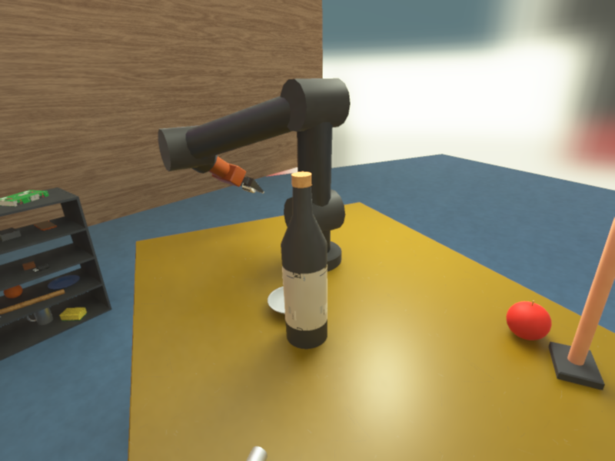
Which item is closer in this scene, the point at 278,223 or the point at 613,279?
the point at 613,279

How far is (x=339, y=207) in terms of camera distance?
83.3cm

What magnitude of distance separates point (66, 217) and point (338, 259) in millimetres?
1866

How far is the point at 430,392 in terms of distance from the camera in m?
0.51

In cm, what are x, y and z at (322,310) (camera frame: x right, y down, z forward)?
(2.5, 13.5, 58.9)

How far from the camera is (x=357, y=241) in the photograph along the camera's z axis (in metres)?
1.01

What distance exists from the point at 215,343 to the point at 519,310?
536mm

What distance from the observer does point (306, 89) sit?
68.2cm

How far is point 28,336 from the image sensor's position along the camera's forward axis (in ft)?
6.00

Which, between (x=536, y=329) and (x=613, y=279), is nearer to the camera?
(x=613, y=279)

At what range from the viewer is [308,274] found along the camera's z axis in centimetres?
54.9

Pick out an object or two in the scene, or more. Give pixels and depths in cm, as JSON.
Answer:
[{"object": "bottle", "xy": [304, 270], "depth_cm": 54.5}]

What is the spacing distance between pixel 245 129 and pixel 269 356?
1.594 feet

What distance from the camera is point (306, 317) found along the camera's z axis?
1.902 ft

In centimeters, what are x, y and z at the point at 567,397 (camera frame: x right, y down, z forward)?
(37.4, 24.0, 49.9)

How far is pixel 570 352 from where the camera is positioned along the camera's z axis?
1.772ft

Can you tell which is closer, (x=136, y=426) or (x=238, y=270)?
(x=136, y=426)

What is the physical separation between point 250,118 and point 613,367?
2.615 feet
